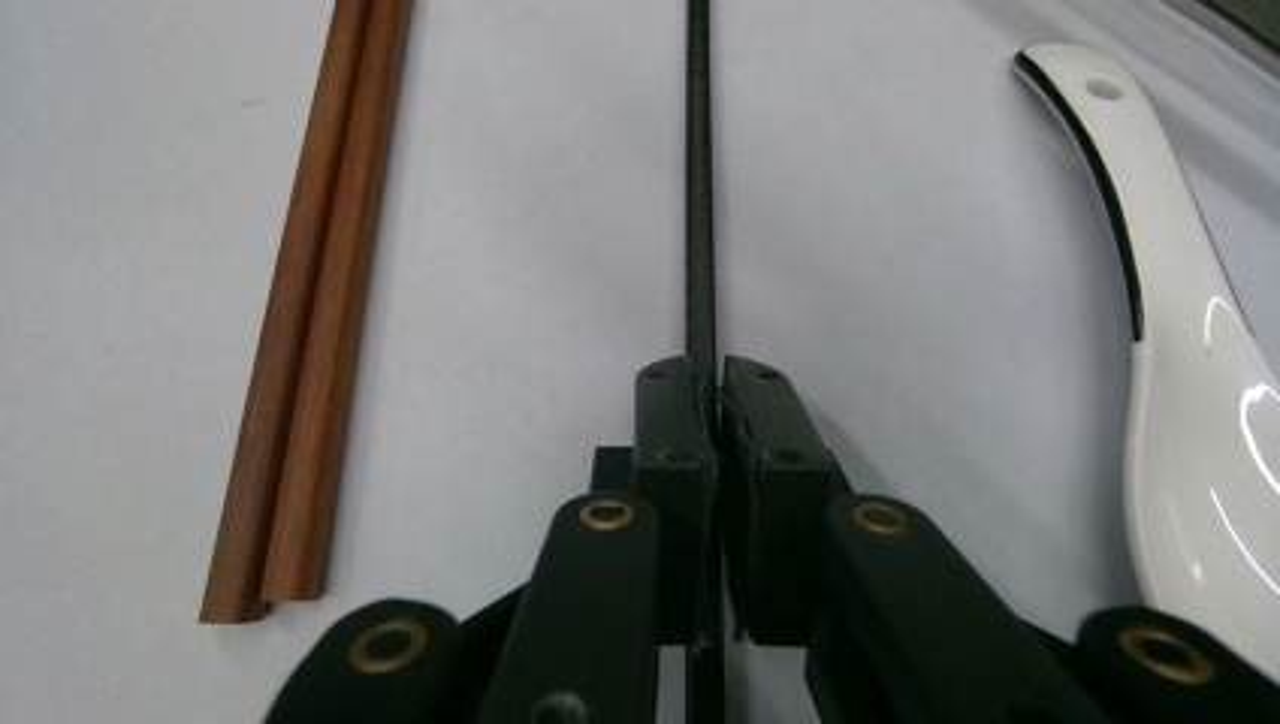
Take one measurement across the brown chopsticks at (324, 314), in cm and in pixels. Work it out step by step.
True size ≈ 1.6 cm
Edge pixels: (268, 303), (360, 322)
Apparent size = √((360 − 268)² + (322 − 303)²) = 94 px
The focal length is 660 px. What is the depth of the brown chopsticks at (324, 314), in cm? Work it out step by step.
Distance from the camera = focal length × true size / apparent size = 660 × 1.6 / 94 = 11.2 cm
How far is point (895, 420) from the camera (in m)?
0.11
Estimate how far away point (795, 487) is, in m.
0.07
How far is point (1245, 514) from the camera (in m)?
0.10
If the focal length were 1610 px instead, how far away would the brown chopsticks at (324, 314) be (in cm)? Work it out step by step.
Distance from the camera = focal length × true size / apparent size = 1610 × 1.6 / 94 = 27.4 cm
